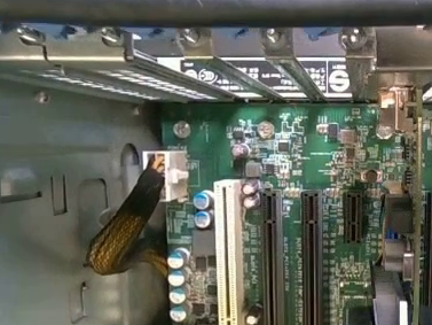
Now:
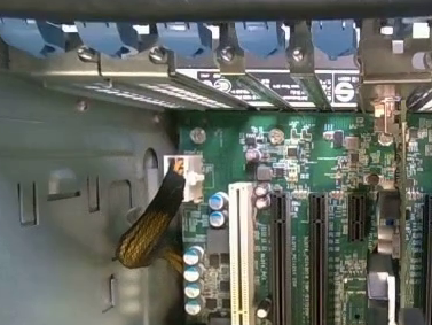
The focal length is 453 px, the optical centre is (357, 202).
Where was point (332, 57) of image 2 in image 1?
[313, 38]
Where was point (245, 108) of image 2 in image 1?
[232, 99]
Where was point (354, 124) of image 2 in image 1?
[350, 116]
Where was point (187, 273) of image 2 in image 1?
[171, 277]
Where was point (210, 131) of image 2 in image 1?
[194, 124]
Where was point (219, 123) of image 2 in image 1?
[204, 116]
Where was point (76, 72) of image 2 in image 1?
[17, 57]
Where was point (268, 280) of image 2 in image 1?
[259, 284]
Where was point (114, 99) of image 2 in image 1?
[81, 89]
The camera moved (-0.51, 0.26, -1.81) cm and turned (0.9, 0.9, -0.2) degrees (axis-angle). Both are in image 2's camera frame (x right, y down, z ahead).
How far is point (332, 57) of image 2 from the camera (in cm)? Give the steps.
Match in image 1: (313, 38)
Lens distortion: small
Without the rotation = (313, 38) rotated by (-0.9, -0.9, 0.2) degrees = (307, 46)
Parallax in x = 307 - 332 = -25 px
Pixels from centre = 307 - 357 = -50 px
Depth = (focal length · move right - pixels from centre · move ahead) / parallax = (453 · (-0.51) - (-50) · (-1.81)) / (-25) = (-231.03 - 90.5) / (-25) = -321.53 / (-25) = 12.9 cm
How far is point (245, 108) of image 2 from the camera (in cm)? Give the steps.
Match in image 1: (232, 99)
Lens distortion: small
Without the rotation = (232, 99) rotated by (-0.9, -0.9, 0.2) degrees = (225, 106)
Parallax in x = 225 - 245 = -20 px
Pixels from centre = 225 - 357 = -132 px
Depth = (focal length · move right - pixels from centre · move ahead) / parallax = (453 · (-0.51) - (-132) · (-1.81)) / (-20) = (-231.03 - 238.92) / (-20) = -469.95 / (-20) = 23.5 cm
